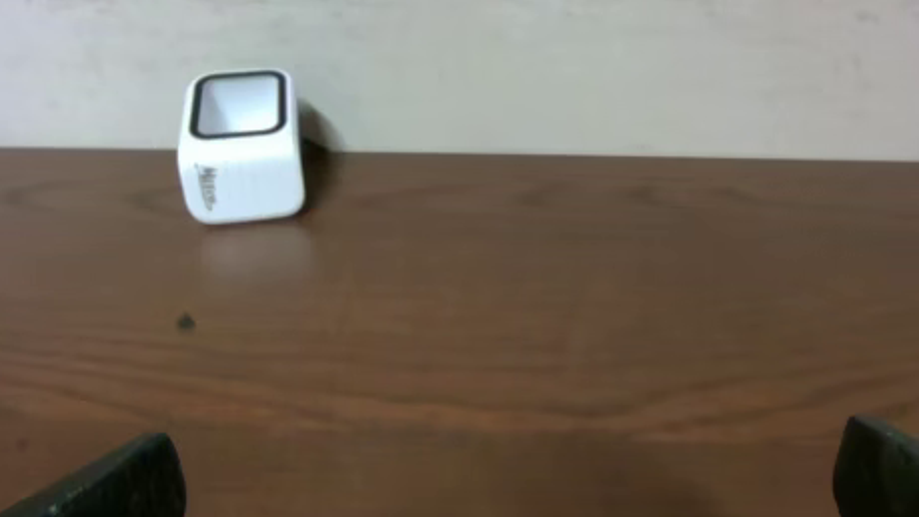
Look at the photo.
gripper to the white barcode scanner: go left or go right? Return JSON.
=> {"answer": "left"}
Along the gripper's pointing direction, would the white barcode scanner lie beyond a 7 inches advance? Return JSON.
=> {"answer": true}
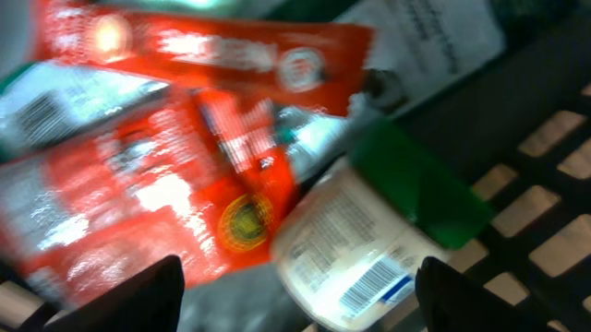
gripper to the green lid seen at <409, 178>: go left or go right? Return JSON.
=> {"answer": "right"}
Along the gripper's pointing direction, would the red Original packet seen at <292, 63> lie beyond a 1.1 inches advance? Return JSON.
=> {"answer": true}
